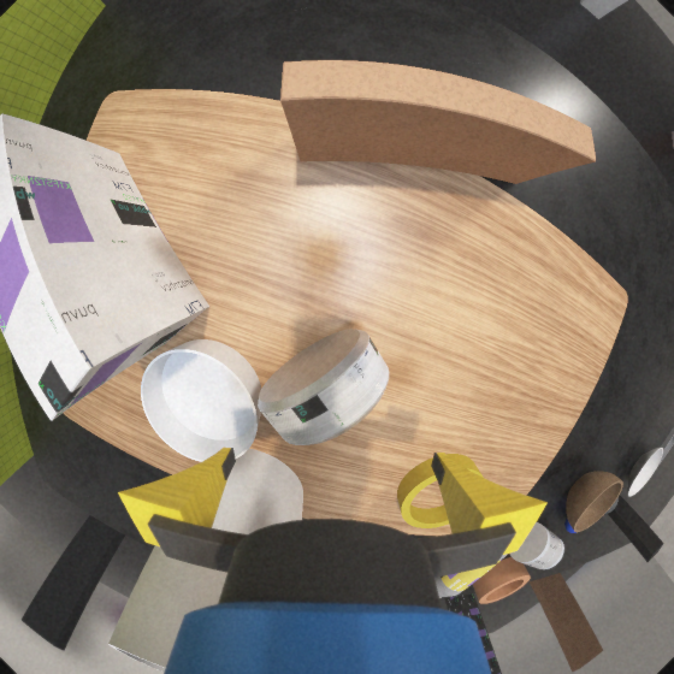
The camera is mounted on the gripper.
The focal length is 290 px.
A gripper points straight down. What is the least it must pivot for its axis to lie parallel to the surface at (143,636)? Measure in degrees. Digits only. 1
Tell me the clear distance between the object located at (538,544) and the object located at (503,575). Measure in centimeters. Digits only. 1.8
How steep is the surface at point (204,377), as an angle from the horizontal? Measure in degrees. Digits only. 0
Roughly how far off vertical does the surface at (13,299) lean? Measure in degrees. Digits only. 90
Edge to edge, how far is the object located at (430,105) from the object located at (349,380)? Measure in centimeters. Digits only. 12.0
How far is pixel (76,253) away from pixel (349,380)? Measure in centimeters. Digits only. 15.9
